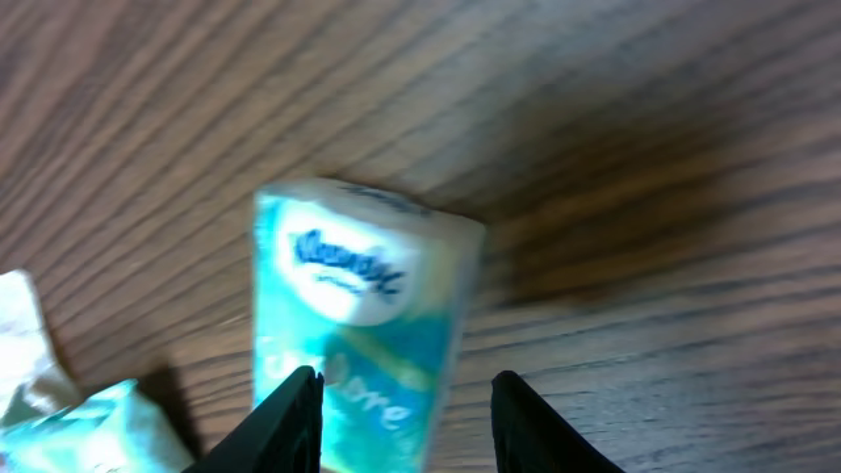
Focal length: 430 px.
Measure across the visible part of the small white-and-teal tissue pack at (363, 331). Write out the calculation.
Physical span ≈ 5.2 cm
Opposite edges: (255, 307), (455, 353)
Span in pixels = √((455 − 255)² + (353 − 307)²) = 205 px
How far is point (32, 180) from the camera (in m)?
0.163
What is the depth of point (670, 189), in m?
0.095
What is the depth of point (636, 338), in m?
0.106
